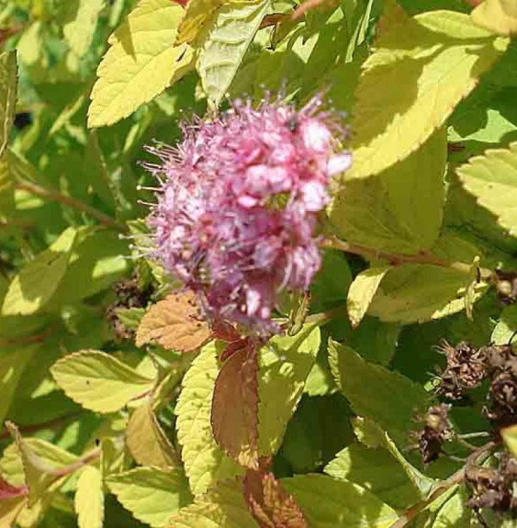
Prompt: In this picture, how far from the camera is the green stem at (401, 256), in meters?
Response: 0.299

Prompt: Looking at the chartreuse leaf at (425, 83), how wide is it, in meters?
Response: 0.017

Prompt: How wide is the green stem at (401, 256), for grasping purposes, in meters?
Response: 0.002

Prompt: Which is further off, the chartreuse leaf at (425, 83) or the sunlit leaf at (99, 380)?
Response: sunlit leaf

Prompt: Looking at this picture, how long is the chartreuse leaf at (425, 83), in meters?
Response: 0.036

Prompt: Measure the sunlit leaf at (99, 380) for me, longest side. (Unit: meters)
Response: 0.024

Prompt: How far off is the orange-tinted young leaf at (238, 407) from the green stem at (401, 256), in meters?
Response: 0.043

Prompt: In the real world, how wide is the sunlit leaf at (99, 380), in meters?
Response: 0.014

